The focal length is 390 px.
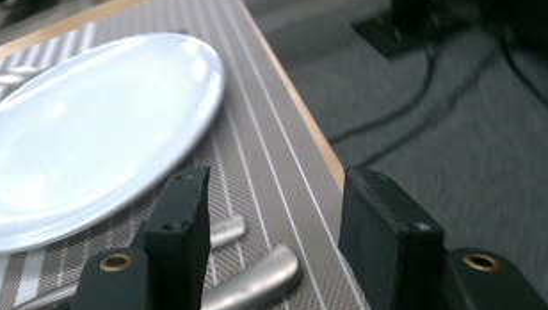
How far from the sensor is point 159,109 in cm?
25.4

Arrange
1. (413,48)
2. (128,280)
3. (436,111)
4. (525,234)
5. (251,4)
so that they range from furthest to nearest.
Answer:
(251,4)
(413,48)
(436,111)
(525,234)
(128,280)

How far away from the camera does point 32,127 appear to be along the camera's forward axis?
27.5cm

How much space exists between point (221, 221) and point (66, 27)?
15.17 inches

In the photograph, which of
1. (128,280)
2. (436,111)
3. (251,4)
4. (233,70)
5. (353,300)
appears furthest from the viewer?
(251,4)

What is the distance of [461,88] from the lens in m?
1.199

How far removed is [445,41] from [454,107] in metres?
0.342

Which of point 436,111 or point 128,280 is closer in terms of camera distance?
point 128,280

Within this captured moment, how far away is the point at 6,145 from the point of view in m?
0.262

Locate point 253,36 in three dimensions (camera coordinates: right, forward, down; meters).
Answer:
(-0.016, 0.304, -0.091)

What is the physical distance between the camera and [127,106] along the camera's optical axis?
267mm

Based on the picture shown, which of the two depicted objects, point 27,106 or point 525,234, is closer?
point 27,106

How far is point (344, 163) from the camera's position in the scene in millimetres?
1103

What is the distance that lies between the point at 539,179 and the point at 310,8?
1228 millimetres

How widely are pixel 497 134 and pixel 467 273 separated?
1.126 metres

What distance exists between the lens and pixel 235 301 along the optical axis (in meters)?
0.147

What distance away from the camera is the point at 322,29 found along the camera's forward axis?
1.648 m

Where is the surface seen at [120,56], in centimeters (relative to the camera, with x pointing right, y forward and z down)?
(-12.0, 29.6, -7.7)

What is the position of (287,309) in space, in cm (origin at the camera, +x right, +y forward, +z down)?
(0.5, 14.3, 5.8)

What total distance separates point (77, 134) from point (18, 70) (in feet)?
0.474

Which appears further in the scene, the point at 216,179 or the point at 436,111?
the point at 436,111

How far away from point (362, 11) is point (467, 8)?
1.270 feet

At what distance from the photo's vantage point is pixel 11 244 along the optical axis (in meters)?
0.175
